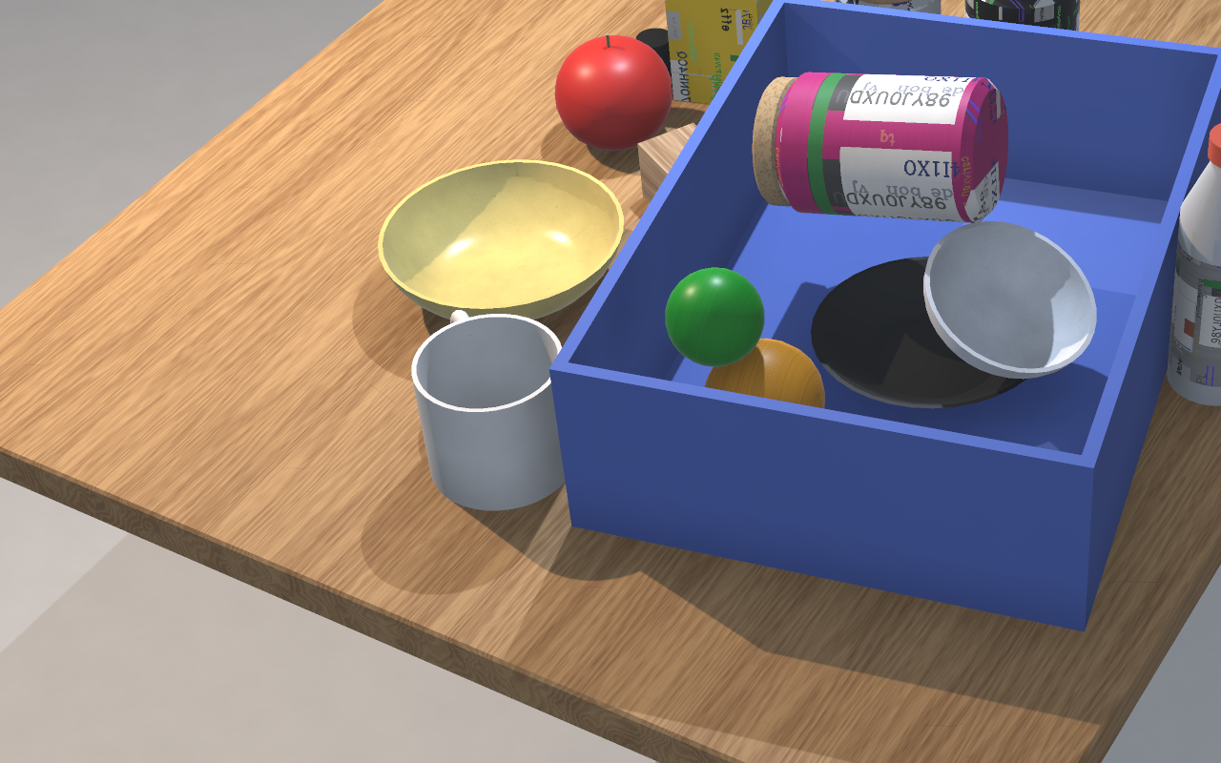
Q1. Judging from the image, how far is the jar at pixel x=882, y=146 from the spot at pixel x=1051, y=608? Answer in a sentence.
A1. The 3D distance between the jar at pixel x=882, y=146 and the spot at pixel x=1051, y=608 comes to 0.30 meters.

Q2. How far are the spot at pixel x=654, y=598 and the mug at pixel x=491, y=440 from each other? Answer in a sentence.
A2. The segment joining the spot at pixel x=654, y=598 and the mug at pixel x=491, y=440 has a length of 0.13 meters.

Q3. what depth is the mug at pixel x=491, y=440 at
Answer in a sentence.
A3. Looking through the camera, the mug at pixel x=491, y=440 is about 1.33 meters away.

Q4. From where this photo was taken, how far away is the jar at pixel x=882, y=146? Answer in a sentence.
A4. From the viewpoint of this photo, the jar at pixel x=882, y=146 is 1.37 meters away.

